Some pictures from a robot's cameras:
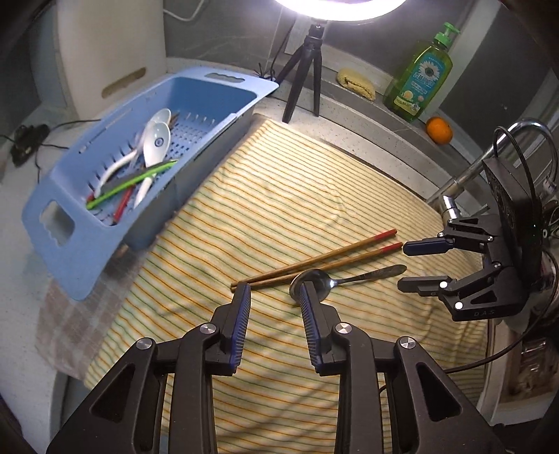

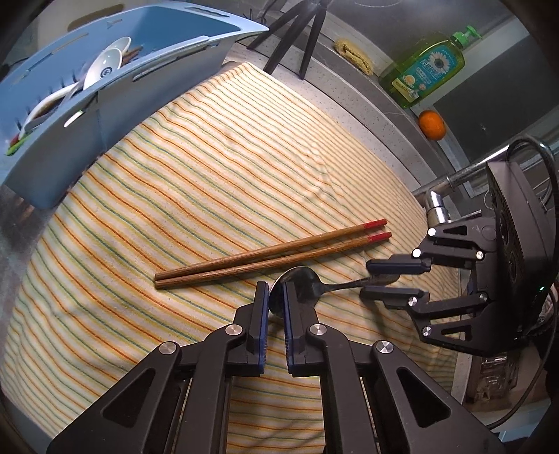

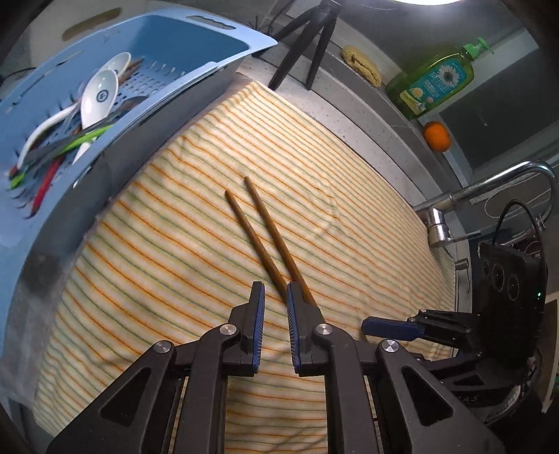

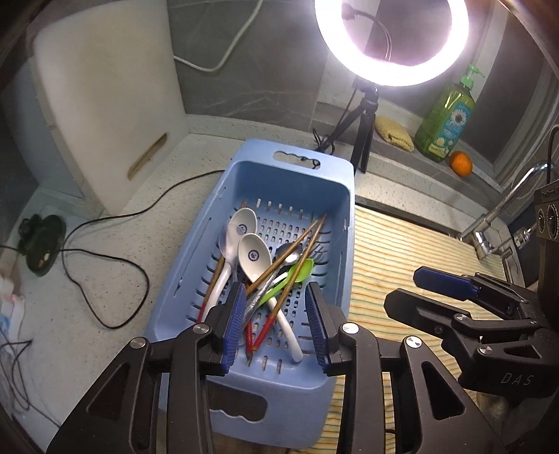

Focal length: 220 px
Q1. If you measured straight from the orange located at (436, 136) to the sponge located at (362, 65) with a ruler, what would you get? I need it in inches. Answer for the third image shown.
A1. about 8.7 inches

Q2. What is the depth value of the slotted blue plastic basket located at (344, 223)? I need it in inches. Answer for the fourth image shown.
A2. about 10.6 inches

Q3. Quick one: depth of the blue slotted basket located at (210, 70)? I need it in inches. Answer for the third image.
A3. about 4.7 inches

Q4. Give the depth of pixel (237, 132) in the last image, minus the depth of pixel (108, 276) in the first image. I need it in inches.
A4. 10.3 inches

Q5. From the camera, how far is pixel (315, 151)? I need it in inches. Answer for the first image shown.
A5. about 11.8 inches

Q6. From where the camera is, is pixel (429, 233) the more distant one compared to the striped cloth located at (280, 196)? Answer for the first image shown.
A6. yep

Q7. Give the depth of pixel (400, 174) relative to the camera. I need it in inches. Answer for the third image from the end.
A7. about 15.3 inches

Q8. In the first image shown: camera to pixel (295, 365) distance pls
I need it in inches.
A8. about 6.3 inches

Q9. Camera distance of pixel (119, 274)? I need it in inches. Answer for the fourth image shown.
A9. about 10.0 inches

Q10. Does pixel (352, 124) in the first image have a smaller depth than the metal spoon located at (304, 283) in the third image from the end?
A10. nope

